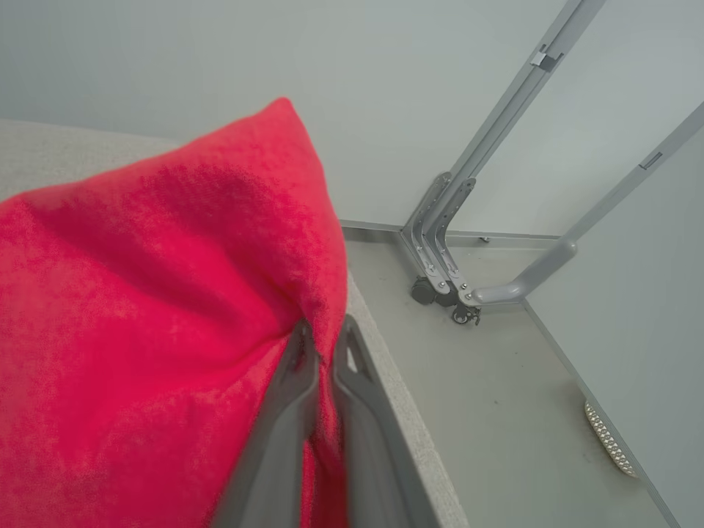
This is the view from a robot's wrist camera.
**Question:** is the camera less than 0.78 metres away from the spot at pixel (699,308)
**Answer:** Yep.

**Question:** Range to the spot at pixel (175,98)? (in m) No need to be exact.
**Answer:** 0.52 metres.

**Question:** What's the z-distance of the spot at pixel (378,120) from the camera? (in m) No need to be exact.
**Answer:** 0.67 metres.

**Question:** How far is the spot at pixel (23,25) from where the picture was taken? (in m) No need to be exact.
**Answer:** 0.39 metres.

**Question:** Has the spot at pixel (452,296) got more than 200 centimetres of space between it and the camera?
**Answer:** Nope.

